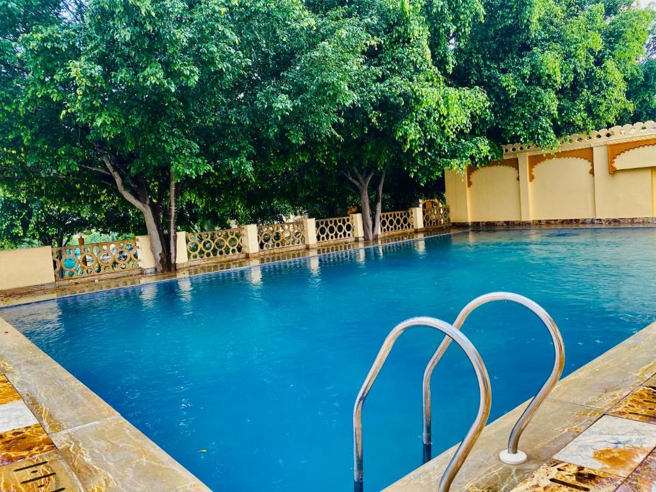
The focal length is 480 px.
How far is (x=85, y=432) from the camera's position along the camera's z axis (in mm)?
3404

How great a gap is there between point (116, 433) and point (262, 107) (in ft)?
31.8

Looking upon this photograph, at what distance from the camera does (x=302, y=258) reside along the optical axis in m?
15.1

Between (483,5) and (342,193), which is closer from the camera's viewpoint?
(483,5)

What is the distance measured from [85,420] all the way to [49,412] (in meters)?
0.45

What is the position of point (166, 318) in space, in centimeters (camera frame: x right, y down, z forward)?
(-271, 121, 815)

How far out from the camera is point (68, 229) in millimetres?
21688

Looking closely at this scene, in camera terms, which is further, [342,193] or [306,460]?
[342,193]

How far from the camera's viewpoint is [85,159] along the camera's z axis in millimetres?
12922

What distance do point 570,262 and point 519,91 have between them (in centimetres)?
864

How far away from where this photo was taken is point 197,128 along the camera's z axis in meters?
12.8

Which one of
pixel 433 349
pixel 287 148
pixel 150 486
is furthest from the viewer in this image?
pixel 287 148

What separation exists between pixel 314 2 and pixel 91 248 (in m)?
9.35

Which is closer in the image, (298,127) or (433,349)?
(433,349)

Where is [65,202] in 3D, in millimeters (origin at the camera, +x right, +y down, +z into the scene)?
(-8584, -1432, 15828)

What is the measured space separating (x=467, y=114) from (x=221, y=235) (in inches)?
345

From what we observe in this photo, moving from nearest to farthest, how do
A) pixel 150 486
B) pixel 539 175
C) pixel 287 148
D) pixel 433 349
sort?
pixel 150 486, pixel 433 349, pixel 287 148, pixel 539 175

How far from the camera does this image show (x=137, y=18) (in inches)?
361

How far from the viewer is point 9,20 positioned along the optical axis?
395 inches

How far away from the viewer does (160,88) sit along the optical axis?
32.4ft

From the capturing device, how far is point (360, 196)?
19109mm

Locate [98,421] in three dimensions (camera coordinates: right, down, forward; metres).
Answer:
(-1.70, 1.31, 3.60)

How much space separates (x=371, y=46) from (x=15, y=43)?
367 inches
